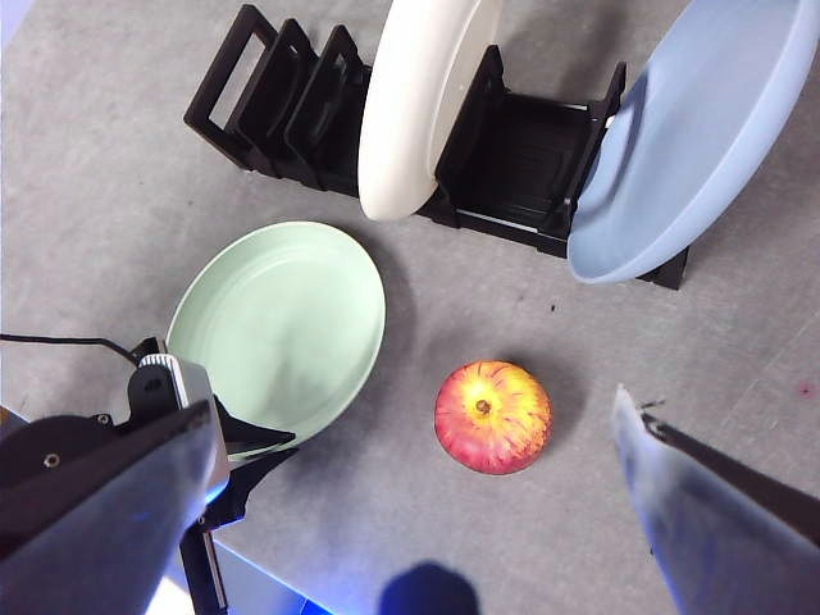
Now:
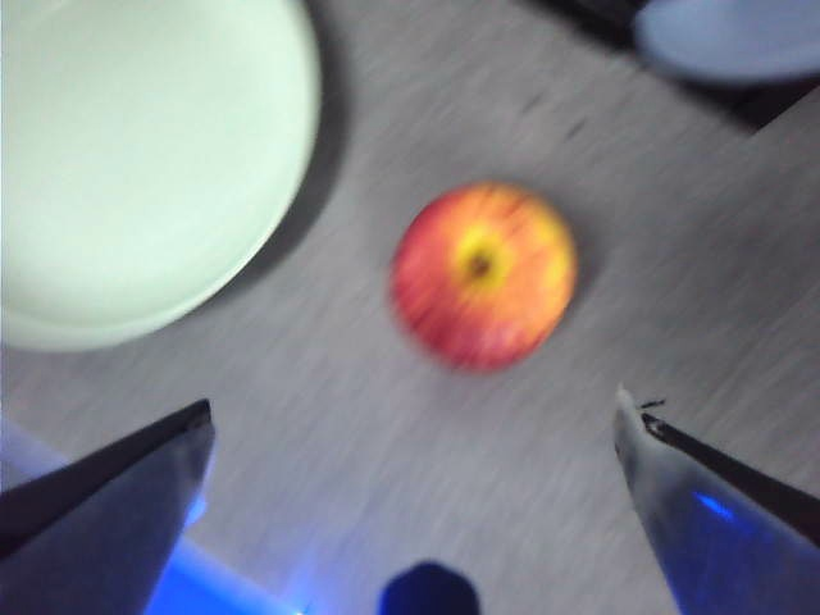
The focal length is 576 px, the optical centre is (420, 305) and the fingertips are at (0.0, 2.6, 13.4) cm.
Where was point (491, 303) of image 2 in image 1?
[493, 427]
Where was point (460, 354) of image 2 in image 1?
[479, 462]
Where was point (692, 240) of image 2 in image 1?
[649, 368]
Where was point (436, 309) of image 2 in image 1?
[459, 436]
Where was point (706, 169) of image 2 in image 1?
[648, 319]
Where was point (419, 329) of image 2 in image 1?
[452, 449]
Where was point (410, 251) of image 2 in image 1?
[441, 403]
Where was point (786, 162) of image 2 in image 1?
[703, 307]
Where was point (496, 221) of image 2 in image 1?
[487, 379]
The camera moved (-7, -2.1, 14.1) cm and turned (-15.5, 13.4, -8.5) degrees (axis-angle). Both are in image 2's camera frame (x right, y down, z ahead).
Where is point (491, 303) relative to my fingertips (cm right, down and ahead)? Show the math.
Same point in image 1: (493, 427)
Lens distortion: small
Corrected for the turn = (493, 427) rotated by (15.5, -13.4, 8.5) degrees = (350, 268)
Parallax in x = 350 - 491 = -141 px
Pixels from centre = 350 - 420 = -70 px
Depth = (focal length × move right - pixels from centre × move ahead) / parallax = (576 × (-7) - (-70) × 14.1) / (-141) = (-4032 - (-987)) / (-141) = -3045 / (-141) = 21.6 cm
Right of the camera = (x - centre x) × depth / focal length = (491 - 420) × 21.6 / 576 = 2.7 cm
Down from the camera = (y - centre y) × depth / focal length = (303 - 305) × 21.6 / 576 = -0.1 cm
Offset = (right, down, depth) - fingertips = (2.7, -0.1, 21.6) - (0.0, 2.6, 13.4) = (2.7, -2.7, 8.2) cm
Between the fingers? no
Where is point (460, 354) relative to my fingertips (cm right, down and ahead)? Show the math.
Same point in image 1: (479, 462)
Lens distortion: small
Corrected for the turn = (479, 462) rotated by (15.5, -13.4, 8.5) degrees = (332, 300)
Parallax in x = 332 - 460 = -128 px
Pixels from centre = 332 - 420 = -88 px
Depth = (focal length × move right - pixels from centre × move ahead) / parallax = (576 × (-7) - (-88) × 14.1) / (-128) = (-4032 - (-1240.8)) / (-128) = -2791.2 / (-128) = 21.8 cm
Right of the camera = (x - centre x) × depth / focal length = (460 - 420) × 21.8 / 576 = 1.5 cm
Down from the camera = (y - centre y) × depth / focal length = (354 - 305) × 21.8 / 576 = 1.9 cm
Offset = (right, down, depth) - fingertips = (1.5, 1.9, 21.8) - (0.0, 2.6, 13.4) = (1.5, -0.7, 8.4) cm
Between the fingers? no
